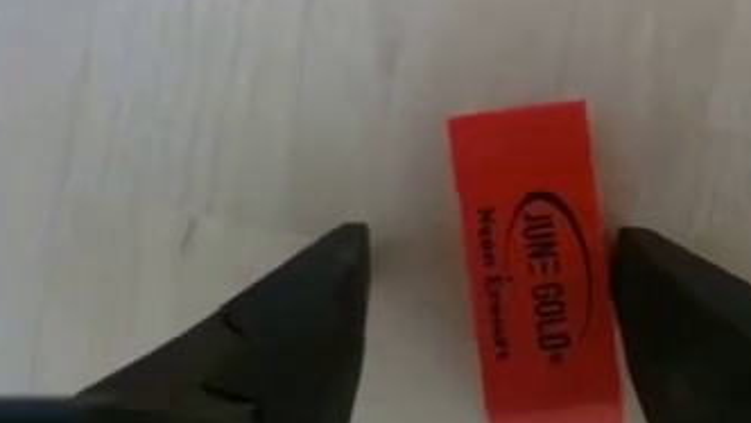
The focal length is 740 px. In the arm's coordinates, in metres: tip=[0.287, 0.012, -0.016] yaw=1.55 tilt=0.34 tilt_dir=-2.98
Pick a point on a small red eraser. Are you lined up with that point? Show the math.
Small red eraser: at (521, 148)
Where the gripper would land: (496, 264)
Offset right in the picture ≈ 0.003 m
Offset up in the picture ≈ 0.018 m
Picture right, in the arm's axes = (cos(yaw), sin(yaw)) = (cos(1.55), sin(1.55)) = (0.021, 1.000)
Picture up, in the arm's axes = (-sin(yaw), cos(yaw)) = (-1.000, 0.021)
Move = offset right × picture right + offset up × picture up = 0.003 × (0.021, 1.000) + 0.018 × (-1.000, 0.021) = (-0.018, 0.003) m
Goal = tip + move = (0.287, 0.012) + (-0.018, 0.003) = (0.269, 0.015) m
Length of the move = √((-0.018)² + 0.003²) = 0.018 m
Lined up (within 0.02 m)? 0.018 < 0.02, so yes
